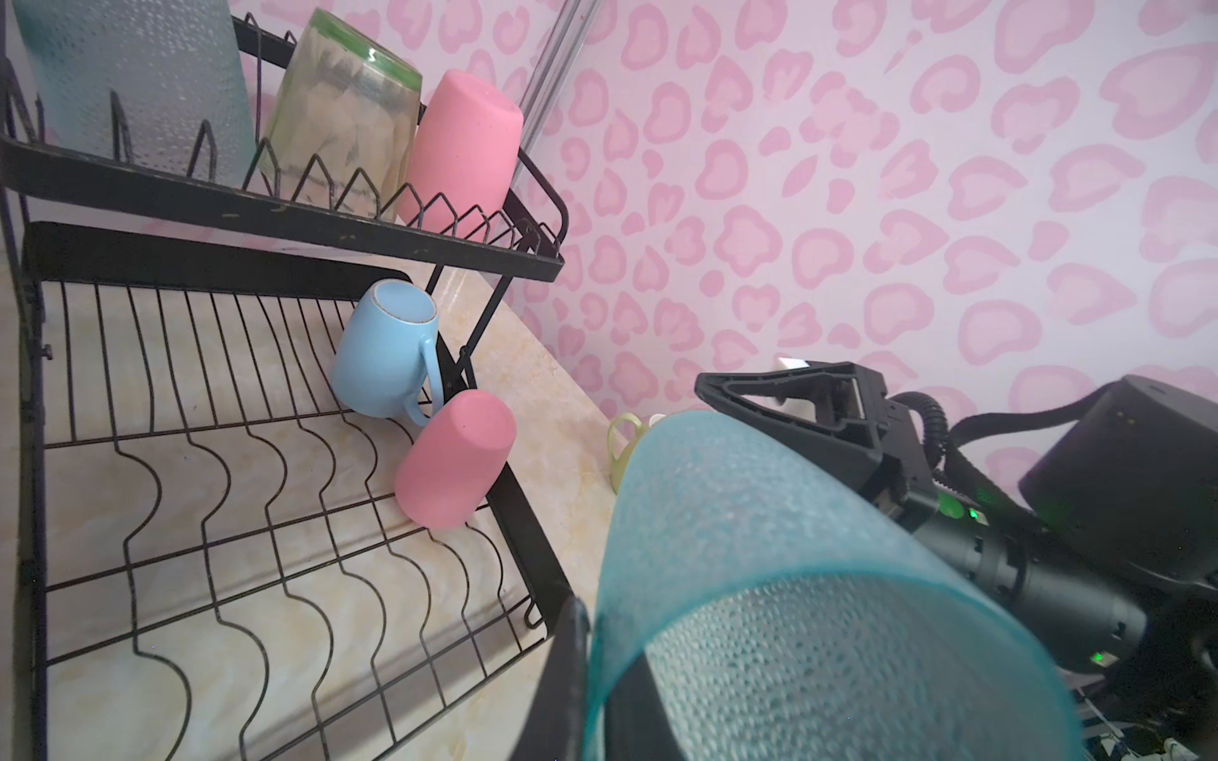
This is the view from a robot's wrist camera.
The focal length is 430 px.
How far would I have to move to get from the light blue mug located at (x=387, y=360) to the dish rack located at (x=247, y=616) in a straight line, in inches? approx. 7.6 in
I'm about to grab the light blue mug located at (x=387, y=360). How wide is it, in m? approx. 0.084 m
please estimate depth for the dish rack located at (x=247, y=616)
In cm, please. approx. 27.3 cm
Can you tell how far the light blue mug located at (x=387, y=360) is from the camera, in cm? approx. 37.4 cm
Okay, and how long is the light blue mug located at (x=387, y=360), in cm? approx. 12.2 cm
